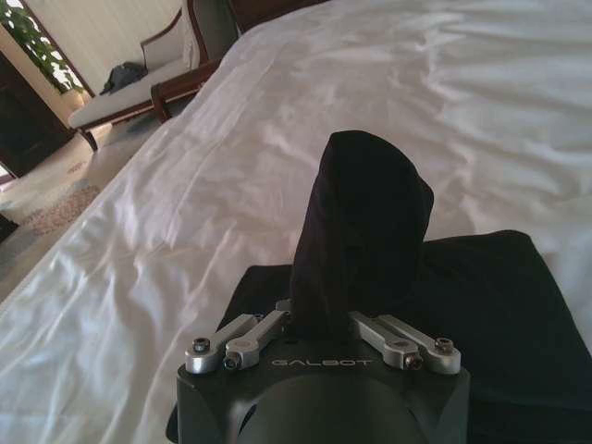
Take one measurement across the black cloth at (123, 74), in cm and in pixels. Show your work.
Real size: about 42.5 cm
Endpoints: (104, 84), (142, 65)
Apparent size = sqrt((142 - 104)^2 + (84 - 65)^2) = 42 px
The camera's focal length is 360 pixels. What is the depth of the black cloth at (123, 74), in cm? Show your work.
Distance = focal length * real size / apparent size = 360 * 42.5 / 42 = 364.3 cm
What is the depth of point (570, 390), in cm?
20.7
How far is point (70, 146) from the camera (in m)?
4.311
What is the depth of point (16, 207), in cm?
333.0
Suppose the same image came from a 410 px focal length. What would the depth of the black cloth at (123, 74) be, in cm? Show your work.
Distance = focal length * real size / apparent size = 410 * 42.5 / 42 = 414.9 cm
